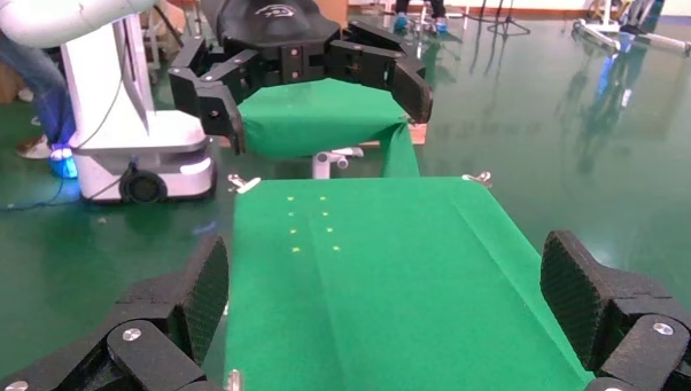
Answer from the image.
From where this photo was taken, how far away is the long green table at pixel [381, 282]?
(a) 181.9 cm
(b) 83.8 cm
(b)
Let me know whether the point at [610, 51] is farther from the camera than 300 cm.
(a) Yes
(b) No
(a)
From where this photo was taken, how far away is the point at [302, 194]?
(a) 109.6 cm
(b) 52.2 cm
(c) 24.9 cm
(a)
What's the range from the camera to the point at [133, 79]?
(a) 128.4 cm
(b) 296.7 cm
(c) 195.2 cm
(c)
